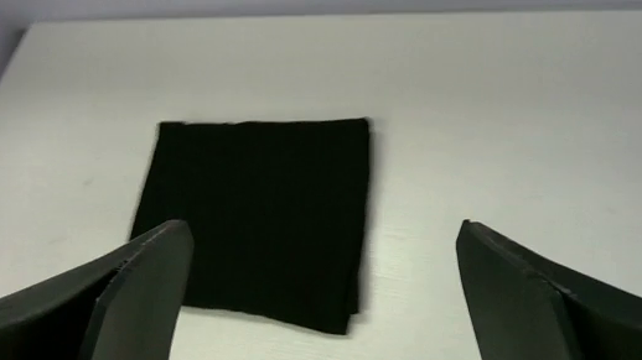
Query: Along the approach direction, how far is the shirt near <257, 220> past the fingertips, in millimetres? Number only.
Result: 238
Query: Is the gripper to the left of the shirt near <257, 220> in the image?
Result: No
